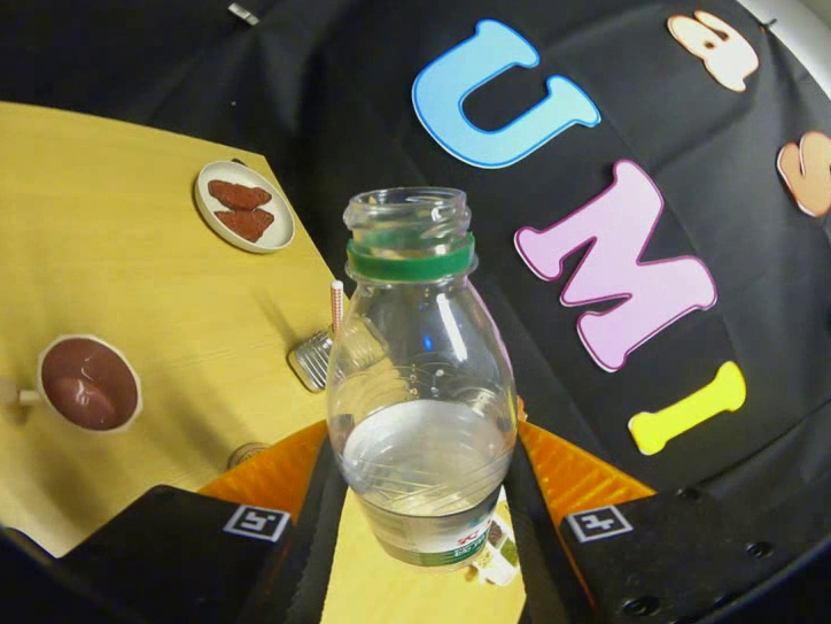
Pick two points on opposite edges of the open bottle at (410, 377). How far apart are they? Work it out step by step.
Real span ≈ 5.2 cm
Edges: (326, 377), (512, 377)
Apparent span = 512 - 326 = 186 px
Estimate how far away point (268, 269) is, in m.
0.589
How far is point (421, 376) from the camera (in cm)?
9.1
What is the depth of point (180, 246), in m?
0.450
